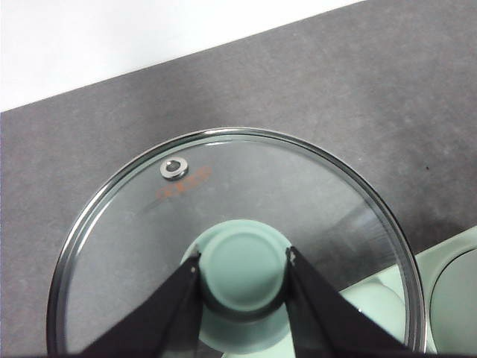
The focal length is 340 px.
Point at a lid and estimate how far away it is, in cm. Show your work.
Pixel: (130, 233)
Opposite edges: (67, 240), (405, 240)
Span in the image = 405 - 67 = 338 px
True span: about 15.4 cm
Distance = focal length * true span / span in the image = 340 * 15.4 / 338 = 15.5 cm
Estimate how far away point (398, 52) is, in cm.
50.6
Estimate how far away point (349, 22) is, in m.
0.530
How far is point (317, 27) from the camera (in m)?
0.525
